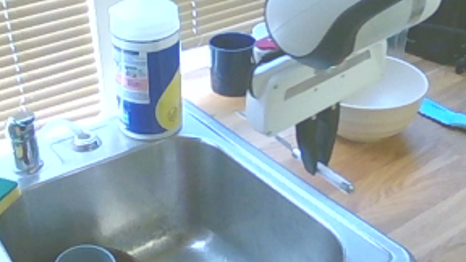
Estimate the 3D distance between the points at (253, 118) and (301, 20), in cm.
19.3
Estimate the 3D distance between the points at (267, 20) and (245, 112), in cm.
16.7
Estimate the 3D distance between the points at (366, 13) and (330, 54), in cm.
5.5
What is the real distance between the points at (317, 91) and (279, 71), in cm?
7.0
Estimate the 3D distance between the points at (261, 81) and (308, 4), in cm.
16.9
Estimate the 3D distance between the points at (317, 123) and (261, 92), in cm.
11.7
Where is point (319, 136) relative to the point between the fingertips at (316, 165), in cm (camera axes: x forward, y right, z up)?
-3.5, -0.4, 4.2
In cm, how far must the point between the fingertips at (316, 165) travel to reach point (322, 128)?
5.8
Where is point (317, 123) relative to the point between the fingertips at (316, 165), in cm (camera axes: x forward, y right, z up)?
-4.5, -0.8, 5.9
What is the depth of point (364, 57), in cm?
75.8
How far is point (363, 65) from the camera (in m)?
0.757
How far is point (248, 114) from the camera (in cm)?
71.0
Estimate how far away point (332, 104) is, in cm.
76.2
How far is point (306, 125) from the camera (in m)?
0.749
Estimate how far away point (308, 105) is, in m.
0.728
